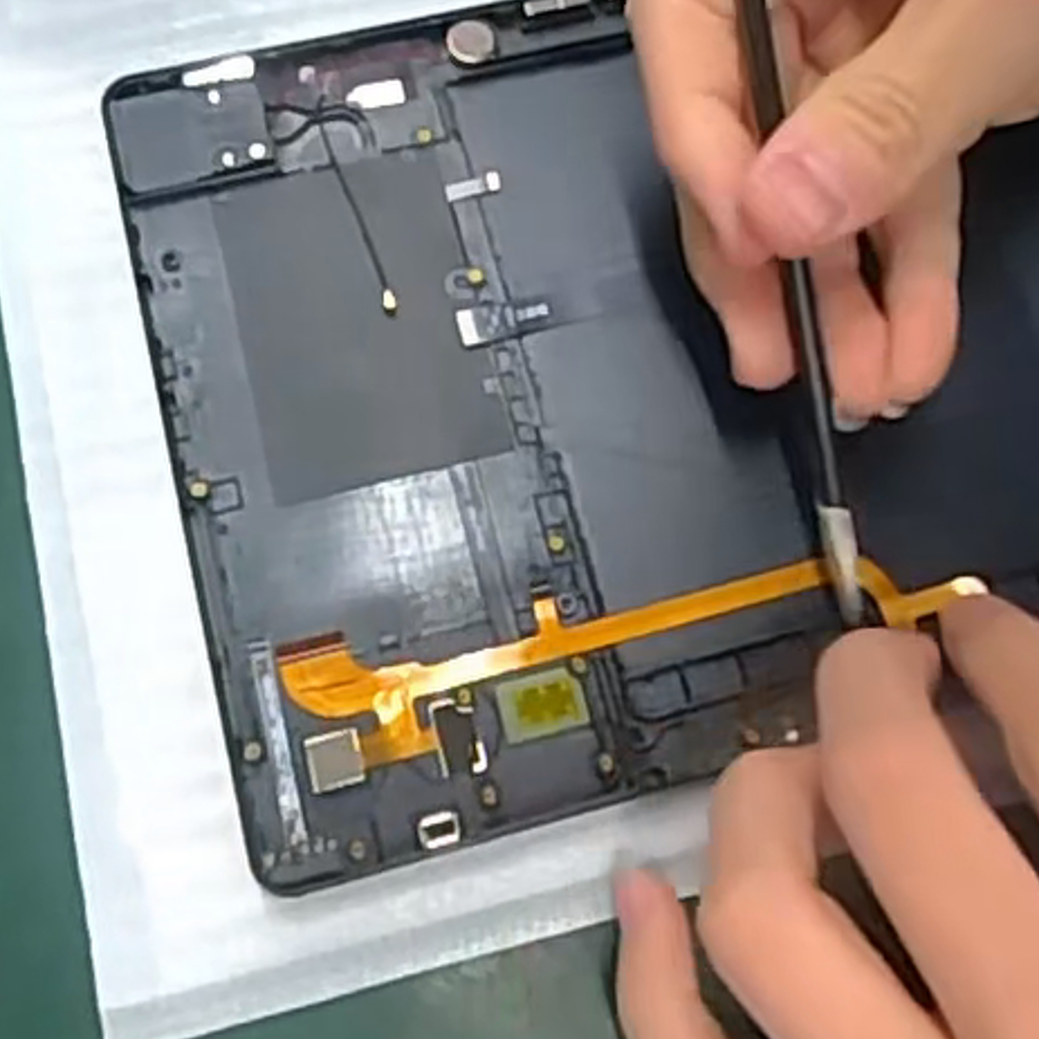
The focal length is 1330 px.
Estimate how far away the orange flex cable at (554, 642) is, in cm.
23.6
